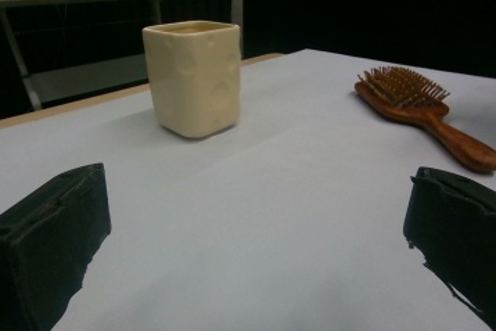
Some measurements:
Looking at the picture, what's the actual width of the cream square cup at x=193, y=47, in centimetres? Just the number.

10

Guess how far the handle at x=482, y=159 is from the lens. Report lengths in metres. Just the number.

0.26

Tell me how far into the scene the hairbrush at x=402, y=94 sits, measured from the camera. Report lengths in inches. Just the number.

15

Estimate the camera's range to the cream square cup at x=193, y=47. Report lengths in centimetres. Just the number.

28

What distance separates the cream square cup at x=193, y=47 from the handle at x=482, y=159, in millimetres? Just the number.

278

